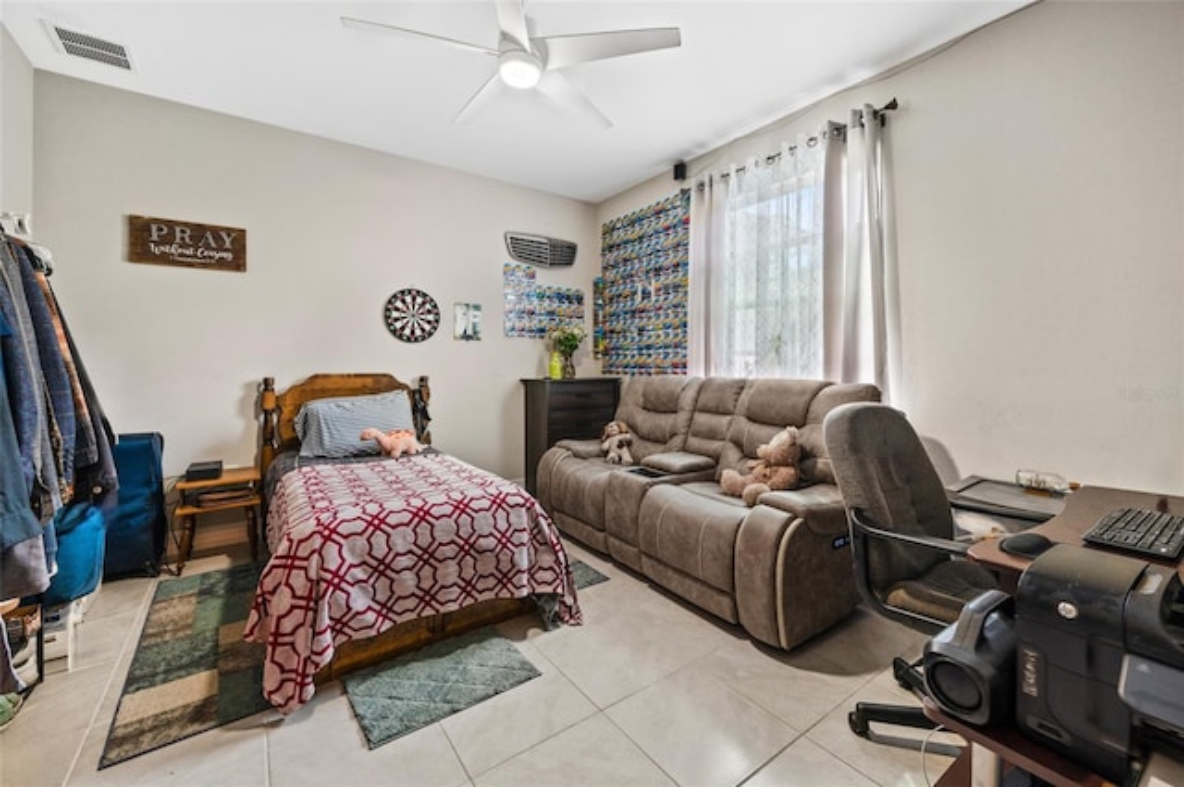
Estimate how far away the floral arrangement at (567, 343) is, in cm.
446.1
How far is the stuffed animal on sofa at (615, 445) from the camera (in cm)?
358.8
